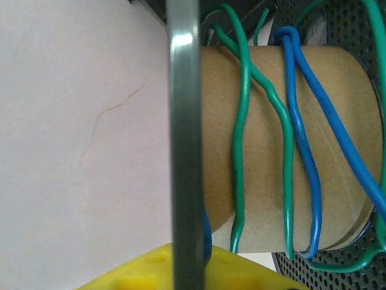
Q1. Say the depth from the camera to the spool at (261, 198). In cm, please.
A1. 9.7

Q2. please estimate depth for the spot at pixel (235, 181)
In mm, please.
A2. 92

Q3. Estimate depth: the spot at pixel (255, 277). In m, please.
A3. 0.070

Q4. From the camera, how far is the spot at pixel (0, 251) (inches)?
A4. 13.8

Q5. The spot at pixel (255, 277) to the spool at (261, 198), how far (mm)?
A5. 32

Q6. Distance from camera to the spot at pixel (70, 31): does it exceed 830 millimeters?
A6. No

